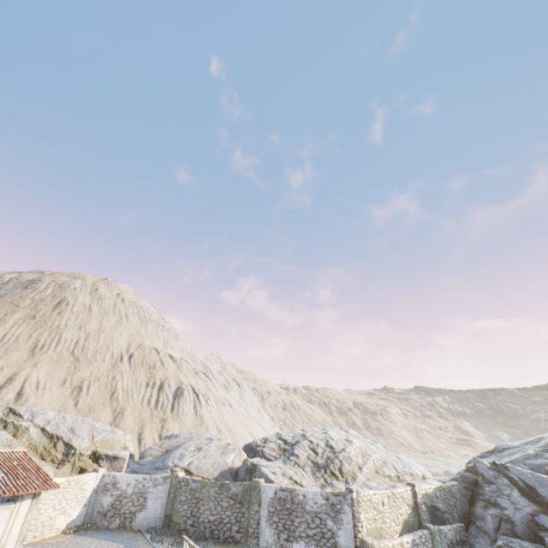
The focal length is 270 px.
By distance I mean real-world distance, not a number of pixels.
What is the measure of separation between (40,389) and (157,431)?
18.0 meters

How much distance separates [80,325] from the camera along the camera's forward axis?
5931 cm

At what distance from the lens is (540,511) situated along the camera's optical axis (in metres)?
15.7

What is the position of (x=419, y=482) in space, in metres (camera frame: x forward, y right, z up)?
(23.27, 12.40, -17.70)

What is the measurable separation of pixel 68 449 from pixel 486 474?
30.5 metres

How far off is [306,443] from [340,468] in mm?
4369

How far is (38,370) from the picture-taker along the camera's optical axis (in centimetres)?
4359

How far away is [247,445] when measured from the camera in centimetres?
2700

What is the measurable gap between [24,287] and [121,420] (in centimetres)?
4908

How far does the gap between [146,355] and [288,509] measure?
2080 inches

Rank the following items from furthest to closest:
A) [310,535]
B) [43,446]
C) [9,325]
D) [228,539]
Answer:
[9,325] → [43,446] → [228,539] → [310,535]

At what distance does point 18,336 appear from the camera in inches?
1907

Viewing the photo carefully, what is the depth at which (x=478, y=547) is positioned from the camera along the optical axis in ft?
54.9

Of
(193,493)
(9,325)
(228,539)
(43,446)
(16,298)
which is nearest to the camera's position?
(228,539)

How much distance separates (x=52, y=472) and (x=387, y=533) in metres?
22.2

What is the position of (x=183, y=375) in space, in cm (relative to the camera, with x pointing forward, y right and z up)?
(5931, -1955, -2196)

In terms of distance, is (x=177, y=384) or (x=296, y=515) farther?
(x=177, y=384)

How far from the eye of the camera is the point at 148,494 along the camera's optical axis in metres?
19.3

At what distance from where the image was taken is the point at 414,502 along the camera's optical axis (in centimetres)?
1820

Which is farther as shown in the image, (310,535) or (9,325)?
(9,325)

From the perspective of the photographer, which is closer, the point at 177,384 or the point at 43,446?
the point at 43,446

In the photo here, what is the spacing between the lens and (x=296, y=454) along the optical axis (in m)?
24.4

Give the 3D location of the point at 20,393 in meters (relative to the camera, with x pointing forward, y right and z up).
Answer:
(37.41, -34.54, -16.31)
